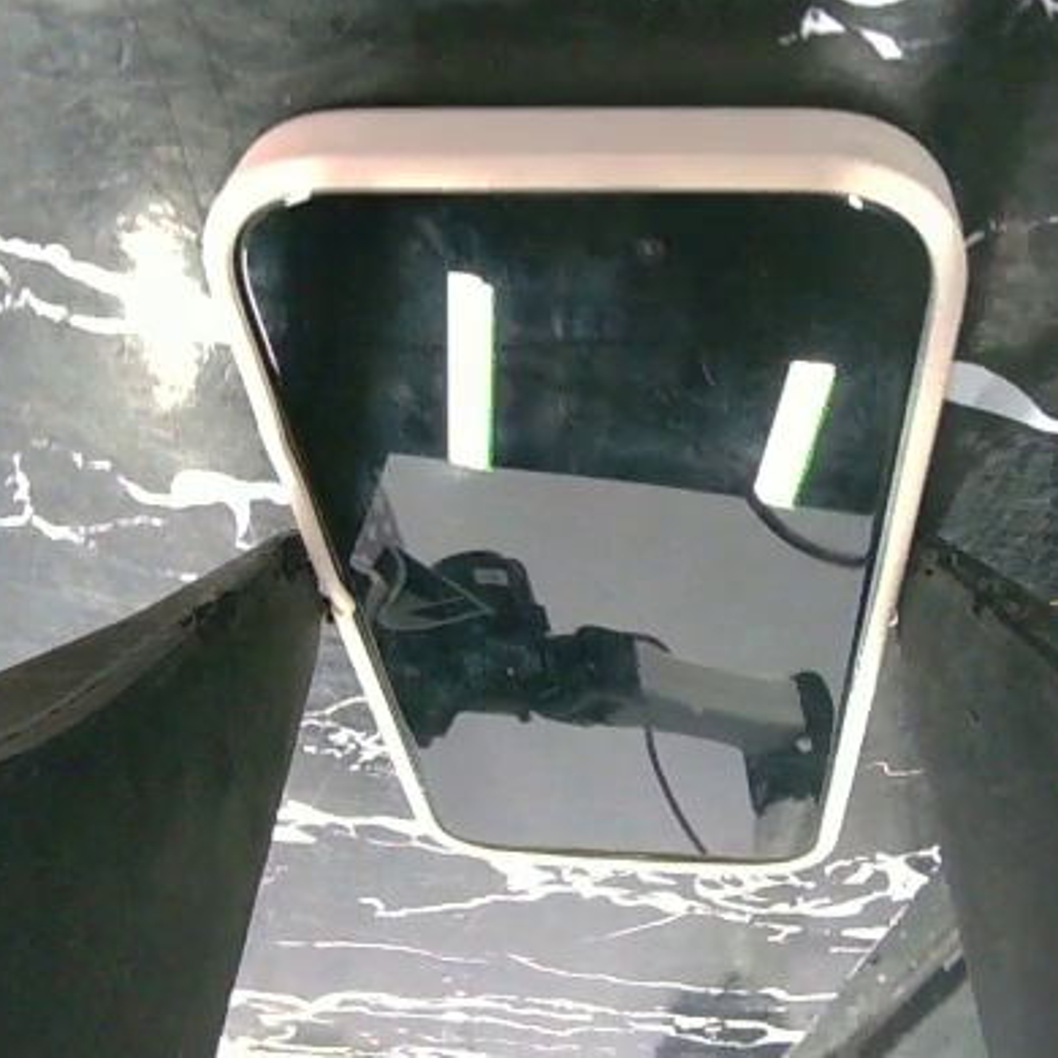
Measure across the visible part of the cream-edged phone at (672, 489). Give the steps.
Physical span: about 7.7 cm
Endpoints: (291, 489), (921, 489)
Apparent span = 921 - 291 = 630 px
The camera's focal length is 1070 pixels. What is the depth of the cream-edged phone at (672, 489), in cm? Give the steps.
Depth = focal length * physical span / apparent span = 1070 * 7.7 / 630 = 13.1 cm
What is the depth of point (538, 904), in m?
0.248
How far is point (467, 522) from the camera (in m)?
0.136
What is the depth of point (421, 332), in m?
0.114
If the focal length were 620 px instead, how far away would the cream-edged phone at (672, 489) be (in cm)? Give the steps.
Depth = focal length * physical span / apparent span = 620 * 7.7 / 630 = 7.6 cm
